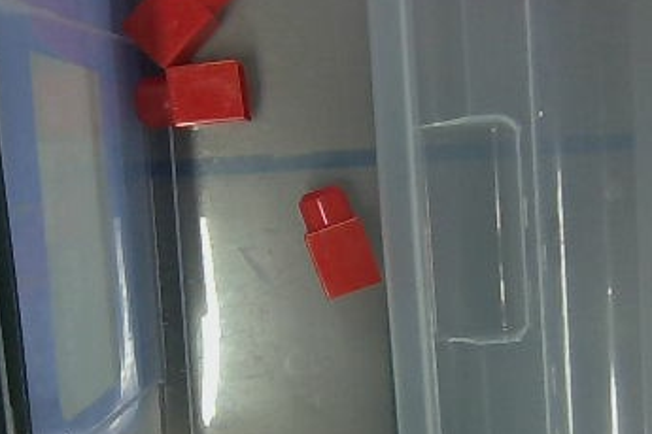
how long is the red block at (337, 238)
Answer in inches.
I'd guess 2.3 in.
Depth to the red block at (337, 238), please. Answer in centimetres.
It's 46.3 cm away.
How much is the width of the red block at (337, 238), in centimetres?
The red block at (337, 238): about 3.2 cm.
